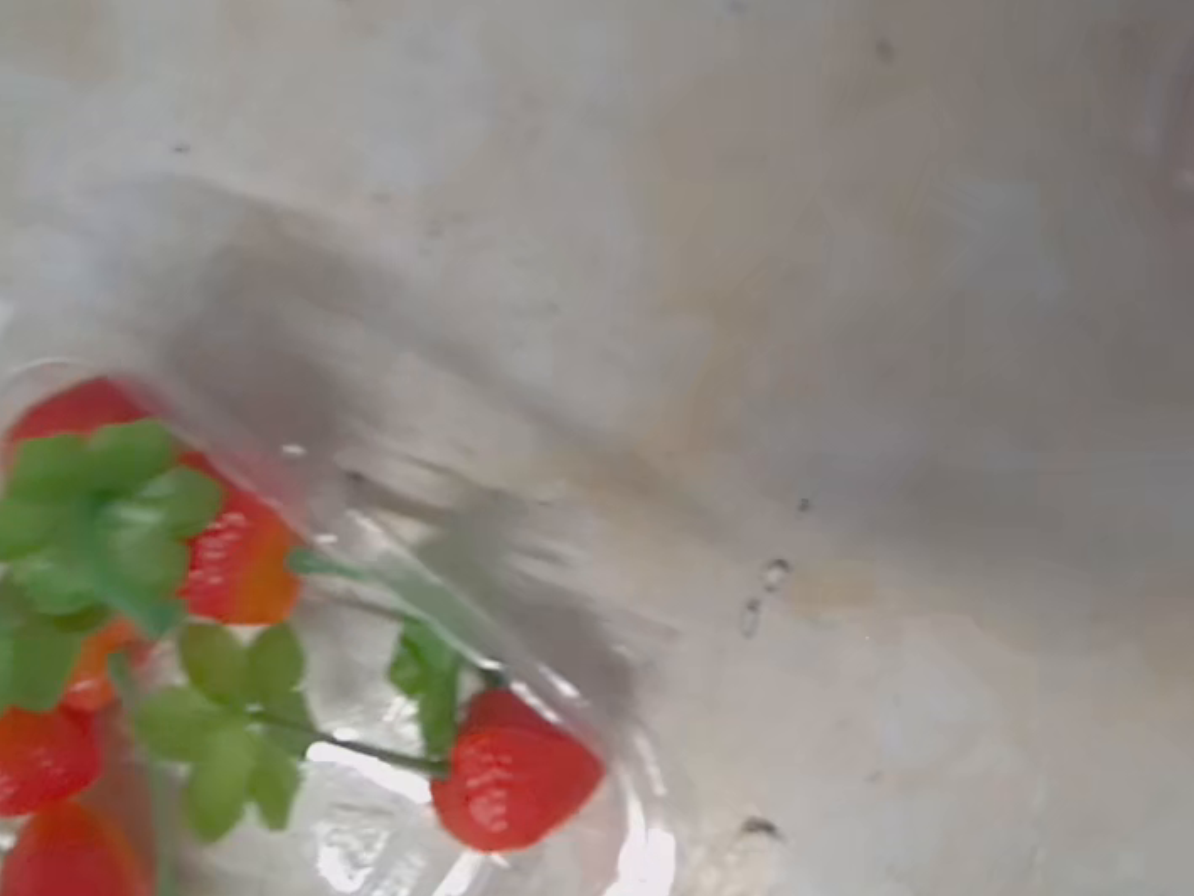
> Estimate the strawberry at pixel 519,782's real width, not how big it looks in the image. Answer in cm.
2 centimeters.
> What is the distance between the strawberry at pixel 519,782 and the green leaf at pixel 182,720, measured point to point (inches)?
2 inches.
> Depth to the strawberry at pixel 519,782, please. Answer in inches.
6 inches.
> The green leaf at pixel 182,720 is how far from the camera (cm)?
15 centimeters.
